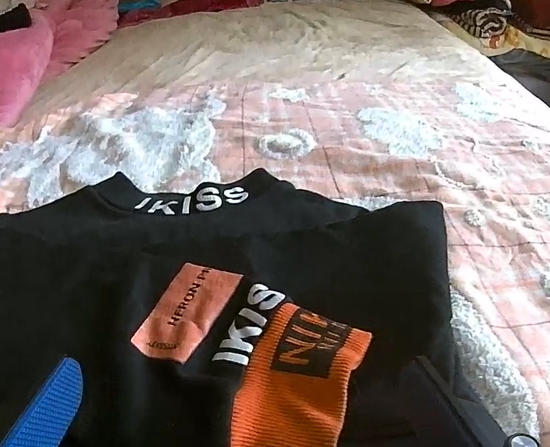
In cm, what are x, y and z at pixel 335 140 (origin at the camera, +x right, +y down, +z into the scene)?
(6.4, -8.8, 41.4)

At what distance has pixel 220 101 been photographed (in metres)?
0.529

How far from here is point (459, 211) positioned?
11.83 inches

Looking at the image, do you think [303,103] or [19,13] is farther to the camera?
[19,13]

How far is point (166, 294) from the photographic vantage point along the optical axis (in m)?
0.230

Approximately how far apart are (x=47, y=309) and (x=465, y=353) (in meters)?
0.250

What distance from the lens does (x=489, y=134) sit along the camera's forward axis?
42.0 centimetres

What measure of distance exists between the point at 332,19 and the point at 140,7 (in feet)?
3.019

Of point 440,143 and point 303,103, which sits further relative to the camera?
point 303,103

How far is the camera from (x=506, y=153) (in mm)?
385

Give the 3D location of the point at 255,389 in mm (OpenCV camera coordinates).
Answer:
(-8, 78, 178)

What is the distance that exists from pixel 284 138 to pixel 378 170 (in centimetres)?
11.3

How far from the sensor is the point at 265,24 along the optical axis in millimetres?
1088

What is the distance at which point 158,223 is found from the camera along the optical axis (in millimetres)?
290

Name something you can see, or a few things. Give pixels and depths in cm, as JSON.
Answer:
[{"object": "bedspread", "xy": [374, 135], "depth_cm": 42.0}]

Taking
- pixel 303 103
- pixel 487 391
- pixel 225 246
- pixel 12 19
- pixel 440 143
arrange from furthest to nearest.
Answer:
pixel 12 19 → pixel 303 103 → pixel 440 143 → pixel 225 246 → pixel 487 391

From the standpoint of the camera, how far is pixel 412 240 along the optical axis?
24.6 cm

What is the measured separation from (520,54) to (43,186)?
155.5 cm
